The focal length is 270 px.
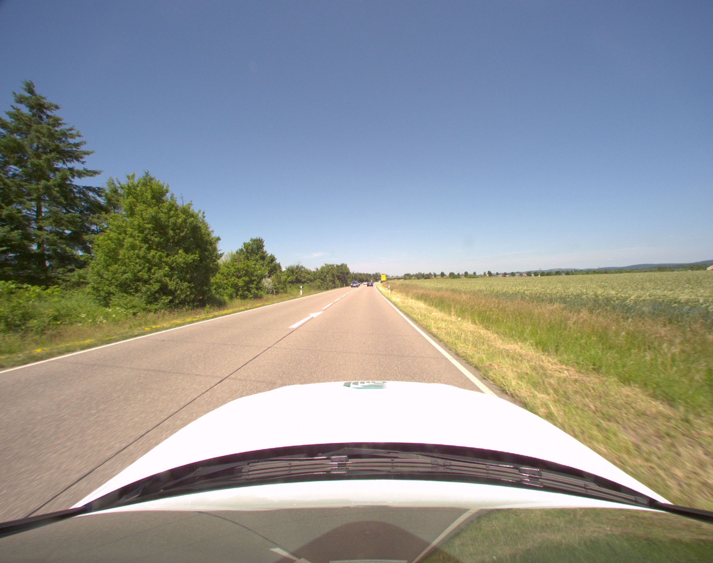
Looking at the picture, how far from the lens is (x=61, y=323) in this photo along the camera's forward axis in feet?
32.5

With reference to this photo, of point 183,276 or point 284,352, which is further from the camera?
point 183,276

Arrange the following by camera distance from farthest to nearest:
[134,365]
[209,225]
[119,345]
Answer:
[209,225]
[119,345]
[134,365]

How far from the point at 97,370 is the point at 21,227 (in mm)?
18955

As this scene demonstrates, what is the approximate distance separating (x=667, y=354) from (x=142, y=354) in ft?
32.4

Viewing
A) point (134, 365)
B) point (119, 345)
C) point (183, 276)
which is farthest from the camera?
point (183, 276)

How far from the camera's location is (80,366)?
16.3ft

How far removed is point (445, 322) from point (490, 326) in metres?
1.40

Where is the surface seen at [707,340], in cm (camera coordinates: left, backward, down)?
(-593, -457, 102)

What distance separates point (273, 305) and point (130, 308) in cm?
712

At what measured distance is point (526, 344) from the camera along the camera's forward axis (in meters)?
6.54

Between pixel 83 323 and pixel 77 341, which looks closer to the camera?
pixel 77 341

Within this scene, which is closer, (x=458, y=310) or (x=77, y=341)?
(x=77, y=341)

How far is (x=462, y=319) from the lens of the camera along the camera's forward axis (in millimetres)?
10869

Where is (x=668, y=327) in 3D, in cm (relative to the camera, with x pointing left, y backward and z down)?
(-642, -557, 98)

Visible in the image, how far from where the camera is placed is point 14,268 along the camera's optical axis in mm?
14460

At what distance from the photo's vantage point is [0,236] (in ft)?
43.6

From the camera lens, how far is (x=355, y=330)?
8351 millimetres

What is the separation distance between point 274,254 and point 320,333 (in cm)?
3652

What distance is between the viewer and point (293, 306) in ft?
54.2

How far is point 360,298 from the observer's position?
23714mm

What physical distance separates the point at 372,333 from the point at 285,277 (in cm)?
2972

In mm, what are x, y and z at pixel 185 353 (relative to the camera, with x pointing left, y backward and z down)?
(3770, -5709, 1565)
